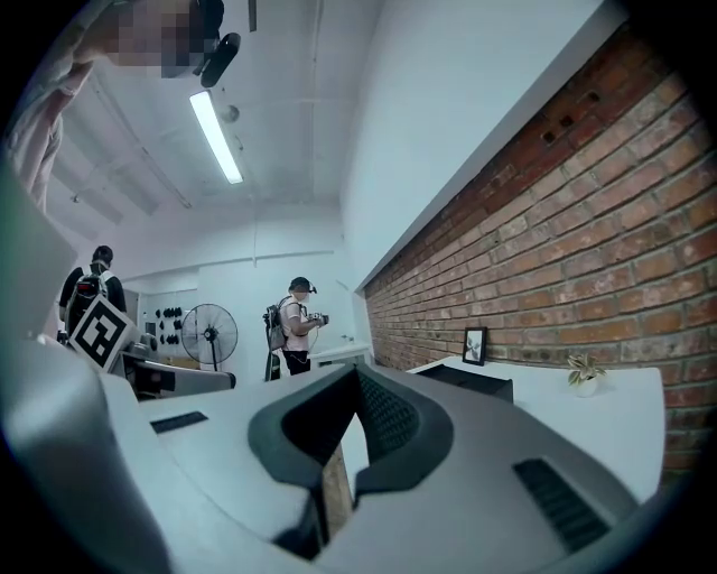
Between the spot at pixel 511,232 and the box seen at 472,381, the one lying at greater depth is the spot at pixel 511,232.
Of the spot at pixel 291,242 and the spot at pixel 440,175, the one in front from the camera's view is the spot at pixel 440,175.
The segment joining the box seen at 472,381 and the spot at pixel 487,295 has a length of 378 mm.
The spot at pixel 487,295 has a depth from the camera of 556 mm.
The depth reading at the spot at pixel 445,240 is 760 mm.
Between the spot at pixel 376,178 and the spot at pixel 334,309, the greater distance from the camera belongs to the spot at pixel 334,309.
